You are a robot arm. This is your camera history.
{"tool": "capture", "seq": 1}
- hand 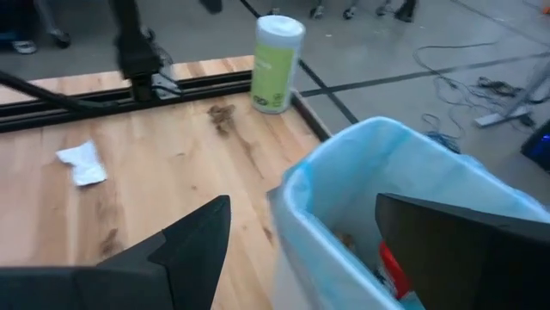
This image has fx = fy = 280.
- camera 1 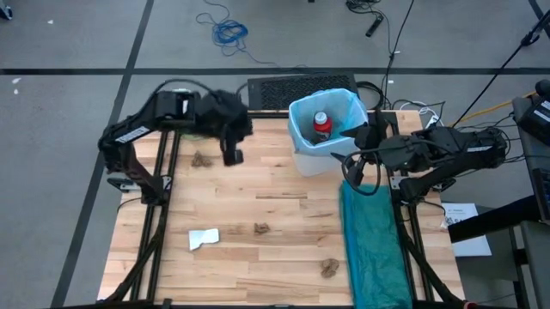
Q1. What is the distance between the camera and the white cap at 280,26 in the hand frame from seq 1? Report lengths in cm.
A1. 61cm

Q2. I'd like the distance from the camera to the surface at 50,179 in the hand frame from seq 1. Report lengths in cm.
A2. 52cm

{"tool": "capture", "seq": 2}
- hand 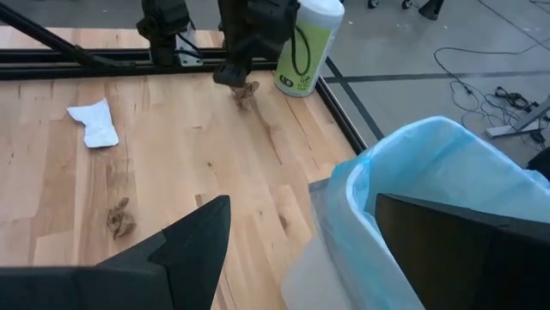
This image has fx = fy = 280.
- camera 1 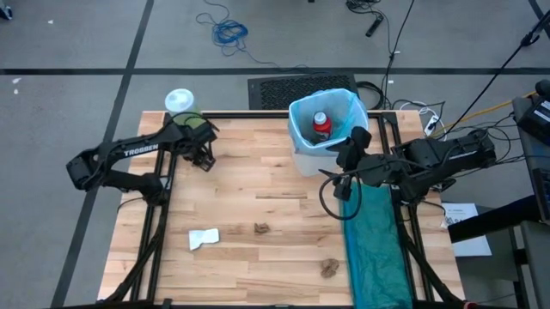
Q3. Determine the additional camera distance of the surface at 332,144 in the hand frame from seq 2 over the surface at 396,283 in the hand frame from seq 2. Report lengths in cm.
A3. 45cm

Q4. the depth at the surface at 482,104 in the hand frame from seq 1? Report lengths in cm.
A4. 243cm

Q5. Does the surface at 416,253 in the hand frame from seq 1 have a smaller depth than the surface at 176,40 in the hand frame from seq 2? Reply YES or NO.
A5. YES

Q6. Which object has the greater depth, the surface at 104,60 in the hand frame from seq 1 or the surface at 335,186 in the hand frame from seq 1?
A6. the surface at 104,60 in the hand frame from seq 1

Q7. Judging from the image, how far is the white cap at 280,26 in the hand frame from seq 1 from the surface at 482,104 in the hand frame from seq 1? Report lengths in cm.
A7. 257cm

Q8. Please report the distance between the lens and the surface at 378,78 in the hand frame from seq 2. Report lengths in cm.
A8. 233cm

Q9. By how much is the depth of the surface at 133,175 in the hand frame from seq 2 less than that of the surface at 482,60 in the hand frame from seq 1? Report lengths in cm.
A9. 256cm

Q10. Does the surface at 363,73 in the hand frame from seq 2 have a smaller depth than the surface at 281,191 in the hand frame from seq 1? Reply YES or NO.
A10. NO

